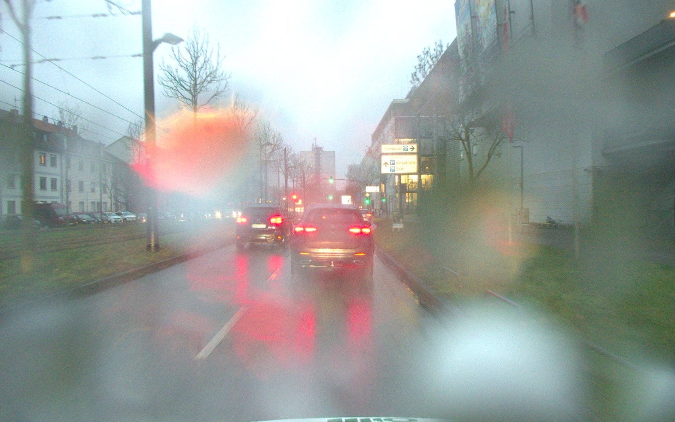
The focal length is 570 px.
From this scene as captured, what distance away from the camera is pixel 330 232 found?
11.8 meters

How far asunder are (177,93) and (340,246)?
14.1 m

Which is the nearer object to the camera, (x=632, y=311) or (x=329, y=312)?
(x=632, y=311)

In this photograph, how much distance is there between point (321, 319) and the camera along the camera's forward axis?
38.2 feet

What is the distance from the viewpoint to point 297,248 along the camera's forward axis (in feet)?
38.6

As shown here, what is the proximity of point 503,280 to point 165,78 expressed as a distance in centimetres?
1810

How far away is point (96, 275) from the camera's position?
11472 mm

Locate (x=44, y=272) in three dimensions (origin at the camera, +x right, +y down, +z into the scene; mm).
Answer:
(-6233, 1290, 11852)

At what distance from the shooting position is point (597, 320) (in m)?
6.91

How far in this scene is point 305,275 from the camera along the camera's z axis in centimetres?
1174

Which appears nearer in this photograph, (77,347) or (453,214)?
(77,347)

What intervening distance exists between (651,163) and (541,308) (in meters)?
28.8

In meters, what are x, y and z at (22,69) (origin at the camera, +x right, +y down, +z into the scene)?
(-6.02, -2.46, 10.65)

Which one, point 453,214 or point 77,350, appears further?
point 453,214

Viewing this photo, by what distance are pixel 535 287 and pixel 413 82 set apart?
1429 centimetres

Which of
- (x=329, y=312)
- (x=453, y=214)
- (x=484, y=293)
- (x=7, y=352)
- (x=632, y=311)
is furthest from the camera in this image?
(x=453, y=214)

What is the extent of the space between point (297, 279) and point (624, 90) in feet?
89.9

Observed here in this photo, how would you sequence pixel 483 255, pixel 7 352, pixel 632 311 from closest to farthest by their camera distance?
1. pixel 7 352
2. pixel 632 311
3. pixel 483 255

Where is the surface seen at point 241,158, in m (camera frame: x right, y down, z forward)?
(-6.56, -3.02, 36.71)

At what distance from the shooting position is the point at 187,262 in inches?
636

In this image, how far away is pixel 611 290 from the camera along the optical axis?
927cm

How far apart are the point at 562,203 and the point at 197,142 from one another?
23.9 meters

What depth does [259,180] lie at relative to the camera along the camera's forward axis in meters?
20.4
